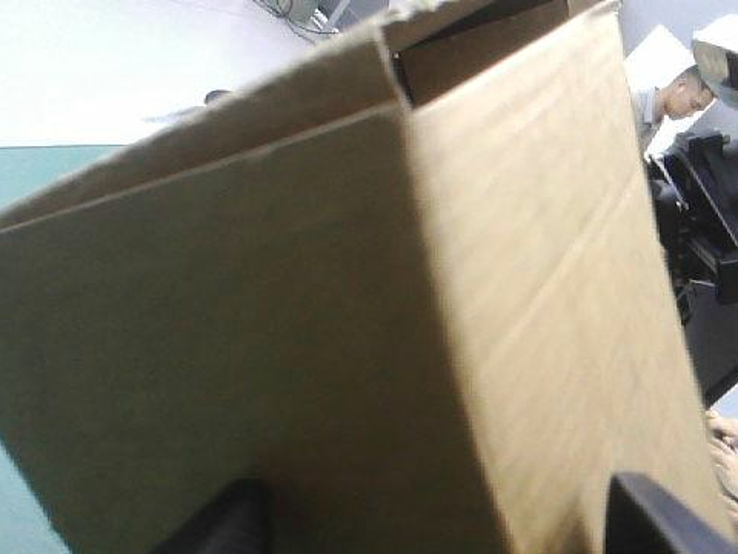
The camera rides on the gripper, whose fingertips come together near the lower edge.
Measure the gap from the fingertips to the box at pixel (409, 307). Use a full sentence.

The box at pixel (409, 307) sits 0.044 m from the gripper's fingertips.

